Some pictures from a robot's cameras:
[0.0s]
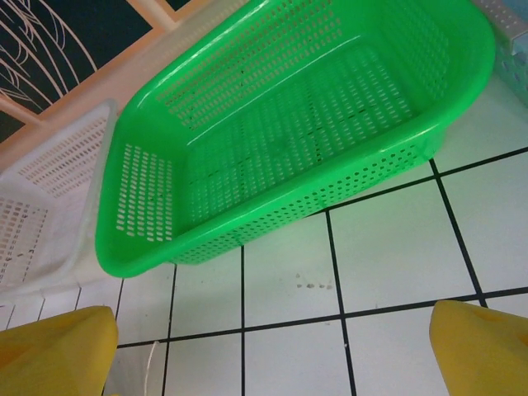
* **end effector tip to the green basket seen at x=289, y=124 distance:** 12.6 in.
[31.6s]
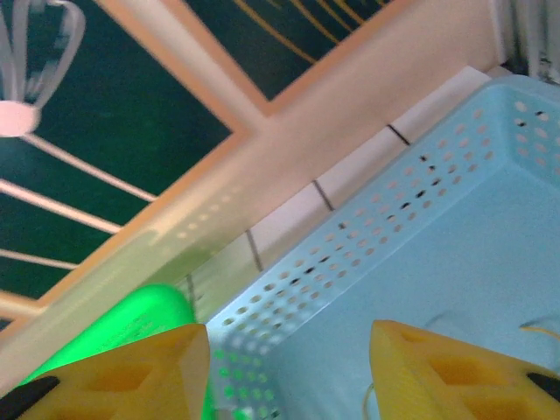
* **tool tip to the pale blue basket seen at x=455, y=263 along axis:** 5.8 in.
